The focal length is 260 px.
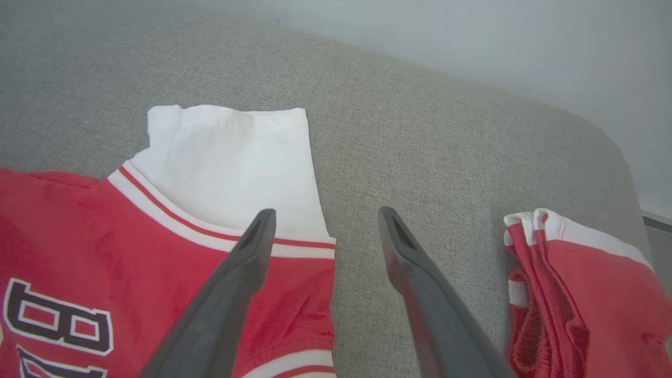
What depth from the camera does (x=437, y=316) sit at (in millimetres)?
66

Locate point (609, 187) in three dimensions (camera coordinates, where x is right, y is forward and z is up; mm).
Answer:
(298, 270, 24)

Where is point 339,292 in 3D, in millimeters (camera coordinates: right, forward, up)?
(2, 180, -58)

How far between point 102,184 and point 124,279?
0.07 meters

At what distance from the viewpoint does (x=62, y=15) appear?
0.24 m

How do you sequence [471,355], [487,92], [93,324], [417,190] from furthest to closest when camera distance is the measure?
[487,92]
[417,190]
[93,324]
[471,355]

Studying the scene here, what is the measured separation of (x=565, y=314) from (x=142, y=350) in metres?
0.26

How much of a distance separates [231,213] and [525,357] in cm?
22.2

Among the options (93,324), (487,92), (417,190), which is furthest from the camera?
(487,92)

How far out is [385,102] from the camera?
253 millimetres

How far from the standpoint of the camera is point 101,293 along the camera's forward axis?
0.16 metres

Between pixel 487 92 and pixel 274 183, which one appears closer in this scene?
pixel 274 183

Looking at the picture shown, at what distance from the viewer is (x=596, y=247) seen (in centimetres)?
18.0

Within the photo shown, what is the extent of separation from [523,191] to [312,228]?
19.9cm

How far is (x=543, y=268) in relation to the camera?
0.17m

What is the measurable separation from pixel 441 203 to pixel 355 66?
168mm

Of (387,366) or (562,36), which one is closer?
(387,366)

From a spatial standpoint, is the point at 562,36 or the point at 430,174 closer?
the point at 430,174

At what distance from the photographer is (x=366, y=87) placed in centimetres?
25.7

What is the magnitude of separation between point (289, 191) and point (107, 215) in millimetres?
121

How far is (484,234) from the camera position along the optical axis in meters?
0.21

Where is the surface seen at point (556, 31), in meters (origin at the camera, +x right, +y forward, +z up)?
(0.298, 0.334, 0.240)

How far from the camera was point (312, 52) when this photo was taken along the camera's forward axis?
27.0 cm
